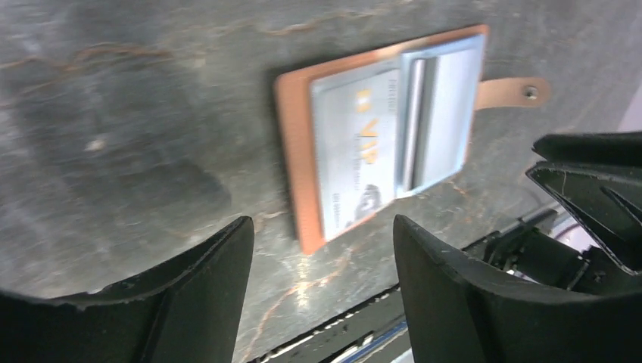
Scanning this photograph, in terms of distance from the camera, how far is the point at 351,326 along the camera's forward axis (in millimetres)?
278

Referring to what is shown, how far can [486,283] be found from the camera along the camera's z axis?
0.244 feet

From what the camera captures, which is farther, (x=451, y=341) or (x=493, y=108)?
(x=493, y=108)

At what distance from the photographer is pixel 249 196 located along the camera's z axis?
0.161m

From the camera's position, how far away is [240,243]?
123 mm

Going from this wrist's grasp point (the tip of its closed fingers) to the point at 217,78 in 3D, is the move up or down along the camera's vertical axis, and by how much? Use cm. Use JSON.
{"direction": "up", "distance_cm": 6.0}

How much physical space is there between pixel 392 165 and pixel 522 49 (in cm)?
16.0

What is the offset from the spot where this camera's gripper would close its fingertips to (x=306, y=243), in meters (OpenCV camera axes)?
(-0.009, 0.016, 0.037)

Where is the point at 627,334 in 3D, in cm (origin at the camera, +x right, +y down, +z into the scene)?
(3.5, 1.8, 3.8)

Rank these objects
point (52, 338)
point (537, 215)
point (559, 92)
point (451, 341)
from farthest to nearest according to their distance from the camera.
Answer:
point (537, 215) > point (559, 92) > point (451, 341) > point (52, 338)

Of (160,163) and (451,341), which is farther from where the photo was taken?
(160,163)

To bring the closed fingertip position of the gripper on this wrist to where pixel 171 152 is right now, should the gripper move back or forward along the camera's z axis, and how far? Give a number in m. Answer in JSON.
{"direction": "back", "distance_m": 0.019}

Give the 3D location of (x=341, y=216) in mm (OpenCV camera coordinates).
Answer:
(9, 20, 192)

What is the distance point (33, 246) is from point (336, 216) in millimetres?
132

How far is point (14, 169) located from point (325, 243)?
0.141 m

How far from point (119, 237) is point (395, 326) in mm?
283

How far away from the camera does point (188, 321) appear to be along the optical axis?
3.06 inches

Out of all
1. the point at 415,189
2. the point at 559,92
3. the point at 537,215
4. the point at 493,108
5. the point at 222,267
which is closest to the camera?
the point at 222,267

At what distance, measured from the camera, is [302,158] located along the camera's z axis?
159 millimetres

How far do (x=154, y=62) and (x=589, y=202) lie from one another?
23.1cm

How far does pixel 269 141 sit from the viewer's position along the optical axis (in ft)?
0.508

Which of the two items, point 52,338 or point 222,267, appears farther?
point 222,267

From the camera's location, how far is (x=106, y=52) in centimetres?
10.5

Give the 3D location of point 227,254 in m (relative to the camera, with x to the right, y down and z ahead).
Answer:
(-0.032, 0.024, 0.107)

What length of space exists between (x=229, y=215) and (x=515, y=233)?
1.318ft

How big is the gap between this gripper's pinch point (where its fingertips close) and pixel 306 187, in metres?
0.026

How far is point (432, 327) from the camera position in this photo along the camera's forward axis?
3.70 inches
